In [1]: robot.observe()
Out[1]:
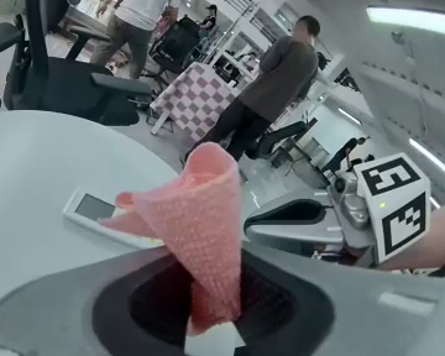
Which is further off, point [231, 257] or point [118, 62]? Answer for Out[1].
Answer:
point [118, 62]
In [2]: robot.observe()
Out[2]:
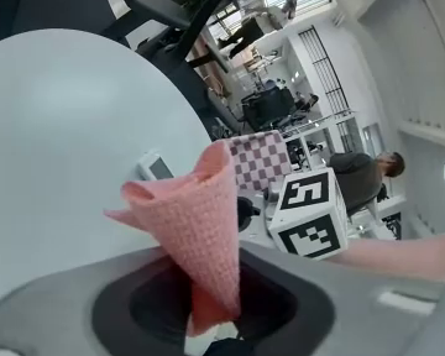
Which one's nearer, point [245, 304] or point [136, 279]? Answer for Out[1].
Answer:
point [136, 279]
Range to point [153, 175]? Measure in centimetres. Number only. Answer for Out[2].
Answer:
26.0
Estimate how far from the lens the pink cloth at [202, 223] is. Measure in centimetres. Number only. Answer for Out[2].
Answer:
6.9
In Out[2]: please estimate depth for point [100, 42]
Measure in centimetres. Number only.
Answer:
20.0
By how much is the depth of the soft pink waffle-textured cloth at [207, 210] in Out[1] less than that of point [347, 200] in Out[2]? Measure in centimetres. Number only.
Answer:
112.8
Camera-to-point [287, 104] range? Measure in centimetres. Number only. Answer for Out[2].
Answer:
281.5
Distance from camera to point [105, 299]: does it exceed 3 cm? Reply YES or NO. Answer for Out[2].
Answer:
YES
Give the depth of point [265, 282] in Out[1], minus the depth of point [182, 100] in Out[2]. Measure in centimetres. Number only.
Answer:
-31.0
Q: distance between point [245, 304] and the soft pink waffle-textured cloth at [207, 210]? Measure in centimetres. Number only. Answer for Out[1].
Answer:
5.9
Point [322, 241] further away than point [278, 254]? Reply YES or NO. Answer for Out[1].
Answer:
YES
